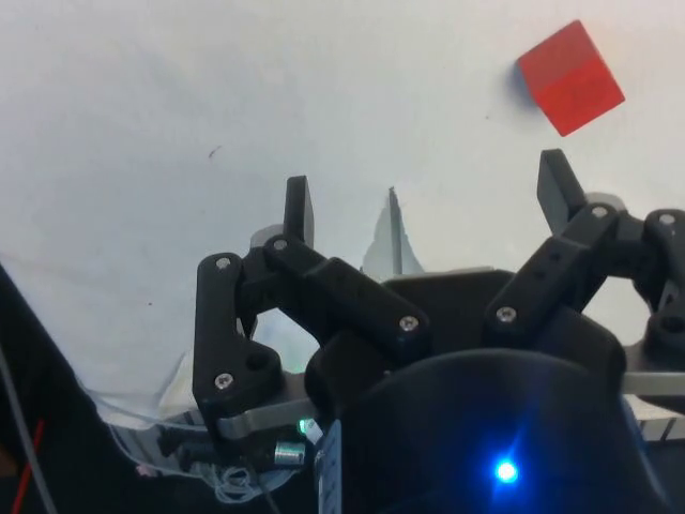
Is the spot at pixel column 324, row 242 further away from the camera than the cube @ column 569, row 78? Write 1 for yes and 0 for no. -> 1
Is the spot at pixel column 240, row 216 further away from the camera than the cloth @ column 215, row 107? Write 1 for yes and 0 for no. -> 1
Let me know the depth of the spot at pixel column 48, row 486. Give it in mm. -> About 1028 millimeters.
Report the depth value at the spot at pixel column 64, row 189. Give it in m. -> I'd say 0.569 meters.
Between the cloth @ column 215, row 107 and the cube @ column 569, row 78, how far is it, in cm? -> approx 26.2 centimeters
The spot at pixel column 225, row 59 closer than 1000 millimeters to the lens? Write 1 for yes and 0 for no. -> 1
